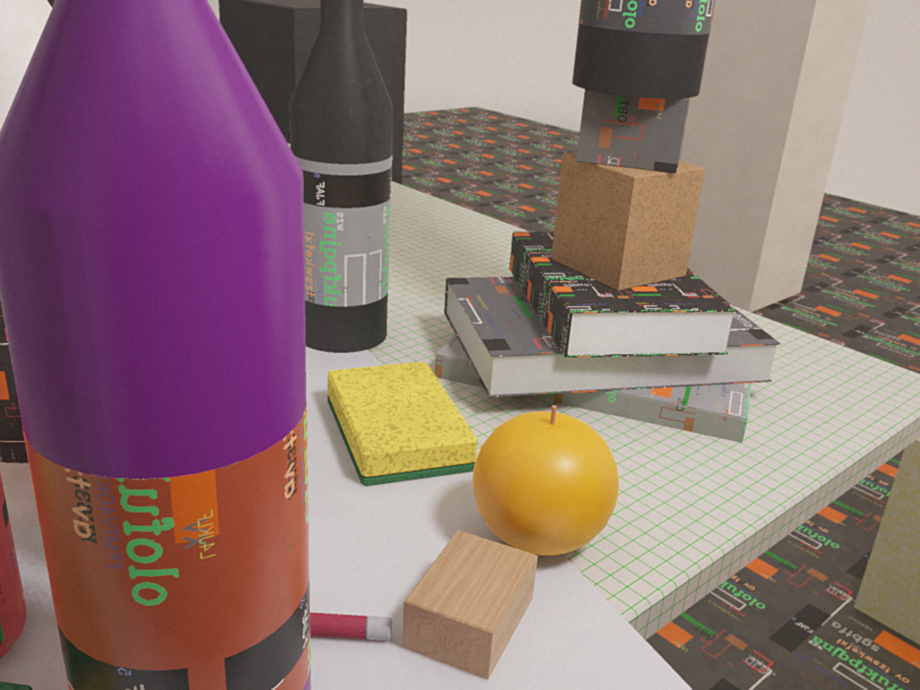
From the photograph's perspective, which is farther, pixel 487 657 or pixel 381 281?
pixel 381 281

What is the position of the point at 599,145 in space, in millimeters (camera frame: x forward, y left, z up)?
(600, -97, 138)

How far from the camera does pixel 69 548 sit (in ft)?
0.862

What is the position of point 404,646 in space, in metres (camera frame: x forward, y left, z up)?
(0.401, 0.026, -0.140)

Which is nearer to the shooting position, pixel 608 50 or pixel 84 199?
pixel 84 199

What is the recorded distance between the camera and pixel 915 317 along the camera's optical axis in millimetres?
3114

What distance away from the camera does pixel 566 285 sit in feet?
2.031

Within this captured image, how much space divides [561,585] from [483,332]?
217 mm

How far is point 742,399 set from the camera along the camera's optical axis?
617 millimetres

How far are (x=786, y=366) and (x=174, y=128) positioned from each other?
0.610 metres

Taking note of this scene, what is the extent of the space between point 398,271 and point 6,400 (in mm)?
474

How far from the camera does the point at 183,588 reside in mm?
265

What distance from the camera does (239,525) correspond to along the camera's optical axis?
0.266 m

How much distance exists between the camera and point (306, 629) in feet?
1.054

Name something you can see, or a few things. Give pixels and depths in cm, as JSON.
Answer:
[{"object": "box", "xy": [625, 221], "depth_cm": 59.4}, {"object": "block", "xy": [469, 603], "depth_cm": 39.2}]

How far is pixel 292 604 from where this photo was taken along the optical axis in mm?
301

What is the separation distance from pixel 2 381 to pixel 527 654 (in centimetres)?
28.9

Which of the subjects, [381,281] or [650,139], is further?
[381,281]
